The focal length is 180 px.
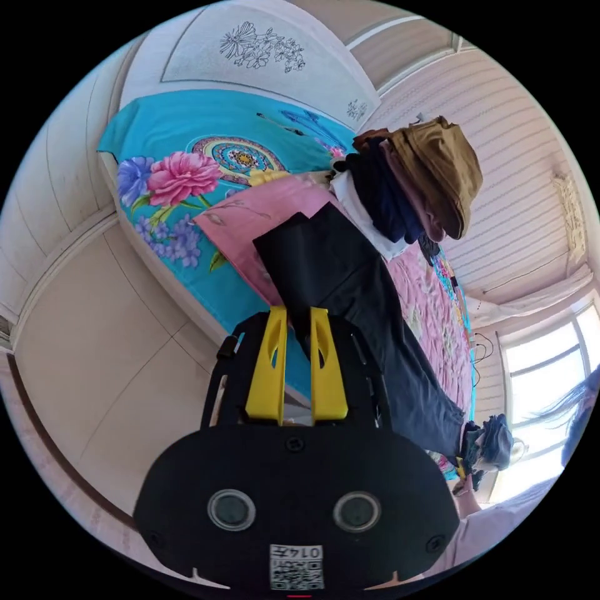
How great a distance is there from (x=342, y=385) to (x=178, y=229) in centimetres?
28.7

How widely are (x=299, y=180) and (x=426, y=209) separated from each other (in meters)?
0.29

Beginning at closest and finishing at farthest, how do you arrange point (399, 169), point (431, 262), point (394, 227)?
point (399, 169) < point (394, 227) < point (431, 262)

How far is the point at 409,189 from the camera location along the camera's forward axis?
28.6 centimetres

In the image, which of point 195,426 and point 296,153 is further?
point 195,426

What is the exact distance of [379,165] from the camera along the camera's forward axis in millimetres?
276

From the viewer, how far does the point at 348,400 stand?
2.57 inches

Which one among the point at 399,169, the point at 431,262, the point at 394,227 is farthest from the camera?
the point at 431,262

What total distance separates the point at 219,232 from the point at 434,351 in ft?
2.24

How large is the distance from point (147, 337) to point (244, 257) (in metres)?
0.67

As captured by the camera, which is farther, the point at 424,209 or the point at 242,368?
the point at 424,209

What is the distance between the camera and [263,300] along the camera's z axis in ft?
0.76

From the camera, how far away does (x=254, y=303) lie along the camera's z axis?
23.9 cm

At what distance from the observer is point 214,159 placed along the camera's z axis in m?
0.23

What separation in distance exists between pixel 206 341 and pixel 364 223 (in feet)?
2.41

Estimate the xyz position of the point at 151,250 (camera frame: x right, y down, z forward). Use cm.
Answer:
(-24.4, -8.8, 21.1)

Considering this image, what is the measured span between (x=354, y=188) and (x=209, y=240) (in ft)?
1.08

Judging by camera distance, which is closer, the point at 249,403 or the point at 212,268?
the point at 249,403

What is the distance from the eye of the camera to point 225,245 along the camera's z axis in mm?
210

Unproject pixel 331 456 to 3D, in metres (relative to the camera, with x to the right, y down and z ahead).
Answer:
(0.009, 0.046, 0.042)

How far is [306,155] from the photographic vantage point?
426 millimetres

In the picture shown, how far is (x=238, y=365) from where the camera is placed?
3.05 inches

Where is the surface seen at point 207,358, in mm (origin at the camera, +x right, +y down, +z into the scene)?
(-409, 224, 670)
